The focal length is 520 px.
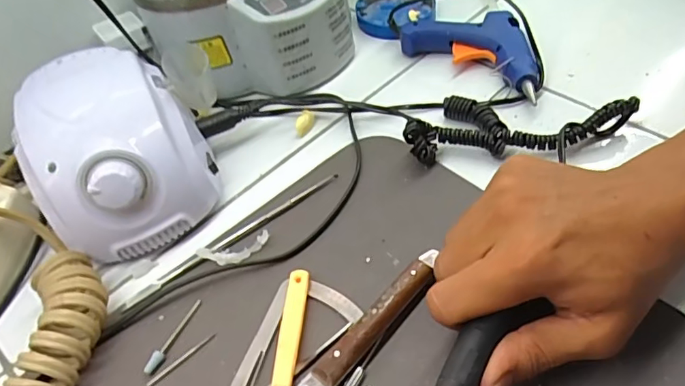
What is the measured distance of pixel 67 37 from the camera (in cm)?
45.7

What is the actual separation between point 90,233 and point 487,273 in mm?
246

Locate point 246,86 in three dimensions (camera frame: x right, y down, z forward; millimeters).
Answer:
(-80, -91, 457)

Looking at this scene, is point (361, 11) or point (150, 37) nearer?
point (150, 37)

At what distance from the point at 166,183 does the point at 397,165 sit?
0.510ft

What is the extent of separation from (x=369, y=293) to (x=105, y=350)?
0.16 metres

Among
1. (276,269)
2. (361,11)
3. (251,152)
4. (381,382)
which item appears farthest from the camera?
(361,11)

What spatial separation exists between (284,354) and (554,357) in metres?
0.14

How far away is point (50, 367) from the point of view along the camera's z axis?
0.28 metres

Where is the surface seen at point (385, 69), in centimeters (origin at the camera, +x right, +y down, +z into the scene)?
(4.1, -11.2, 47.4)

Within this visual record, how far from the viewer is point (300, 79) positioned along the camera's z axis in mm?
443

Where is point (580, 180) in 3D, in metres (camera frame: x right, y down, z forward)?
(0.124, -0.007, 0.256)

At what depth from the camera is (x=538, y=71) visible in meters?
0.40

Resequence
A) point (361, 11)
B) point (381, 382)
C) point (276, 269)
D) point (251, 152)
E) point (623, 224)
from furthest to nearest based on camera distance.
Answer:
point (361, 11)
point (251, 152)
point (276, 269)
point (381, 382)
point (623, 224)

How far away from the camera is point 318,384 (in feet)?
0.88

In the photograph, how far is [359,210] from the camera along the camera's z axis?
1.156 ft

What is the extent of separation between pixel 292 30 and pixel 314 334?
0.24 m

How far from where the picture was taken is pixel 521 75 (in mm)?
399

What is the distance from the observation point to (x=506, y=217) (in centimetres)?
24.1

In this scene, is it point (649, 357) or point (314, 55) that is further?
point (314, 55)

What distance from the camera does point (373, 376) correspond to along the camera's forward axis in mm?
276

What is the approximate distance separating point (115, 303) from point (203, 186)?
9.1 cm

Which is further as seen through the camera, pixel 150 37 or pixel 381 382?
pixel 150 37
